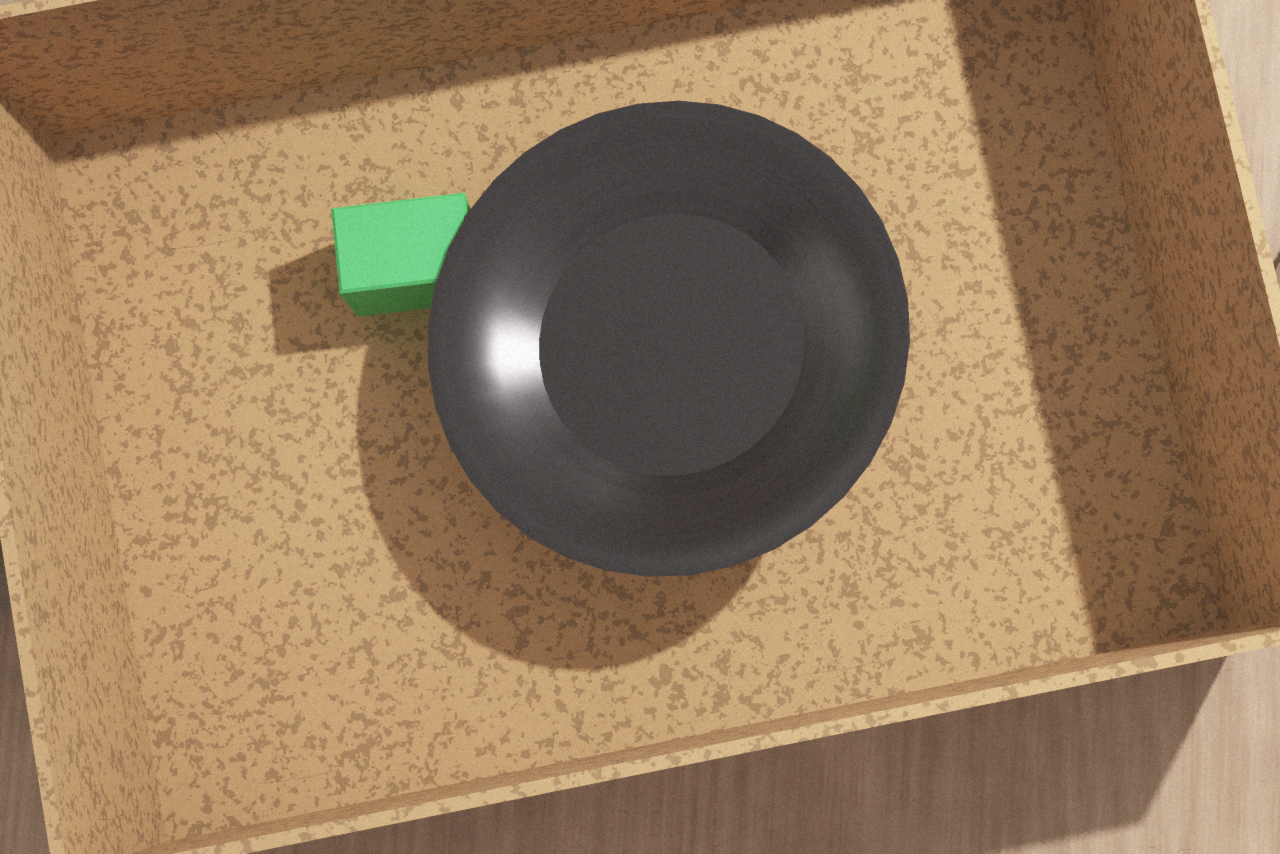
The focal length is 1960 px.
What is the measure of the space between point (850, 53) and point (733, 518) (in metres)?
0.19

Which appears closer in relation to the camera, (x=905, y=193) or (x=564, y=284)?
(x=564, y=284)

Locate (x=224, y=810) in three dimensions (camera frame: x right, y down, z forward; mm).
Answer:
(-142, 131, 671)

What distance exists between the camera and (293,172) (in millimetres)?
700

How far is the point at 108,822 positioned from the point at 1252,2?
19.17 inches

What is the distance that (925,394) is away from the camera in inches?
27.16

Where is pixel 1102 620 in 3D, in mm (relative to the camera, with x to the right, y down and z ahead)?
(160, 67, 680)

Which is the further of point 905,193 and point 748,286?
point 905,193

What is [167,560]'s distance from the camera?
682 millimetres

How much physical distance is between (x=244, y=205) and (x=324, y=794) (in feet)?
0.69

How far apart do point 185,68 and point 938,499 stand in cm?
29.7

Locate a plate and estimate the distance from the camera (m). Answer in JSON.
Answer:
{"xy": [668, 338], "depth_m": 0.648}

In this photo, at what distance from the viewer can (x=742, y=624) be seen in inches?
26.75

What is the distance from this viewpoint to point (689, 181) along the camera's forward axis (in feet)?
2.13

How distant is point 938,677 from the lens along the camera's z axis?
677 mm

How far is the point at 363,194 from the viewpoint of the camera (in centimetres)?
69.9

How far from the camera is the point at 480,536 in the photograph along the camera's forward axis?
68.3 cm
